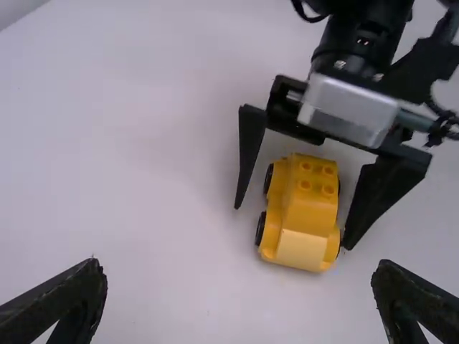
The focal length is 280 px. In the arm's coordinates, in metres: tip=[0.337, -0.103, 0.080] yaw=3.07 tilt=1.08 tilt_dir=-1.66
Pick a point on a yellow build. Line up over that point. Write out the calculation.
Yellow build: pixel (297, 231)
Spot straight below the gripper: (233, 326)
Offset right in the image ≈ 0.044 m
Offset up in the image ≈ 0.054 m
Image right, in the arm's axes = (cos(yaw), sin(yaw)) = (cos(3.07), sin(3.07)) = (-0.997, 0.072)
Image up, in the arm's axes = (-sin(yaw), cos(yaw)) = (-0.072, -0.997)
Move = offset right · image right + offset up · image up = 0.044 · (-0.997, 0.072) + 0.054 · (-0.072, -0.997) = (-0.048, -0.051) m
Target = tip + move = (0.337, -0.103) + (-0.048, -0.051) = (0.289, -0.154) m
Length of the move = √((-0.048)² + (-0.051)²) = 0.070 m
Lined up before the move (within 0.02 m)? 0.070 ≥ 0.02, so no
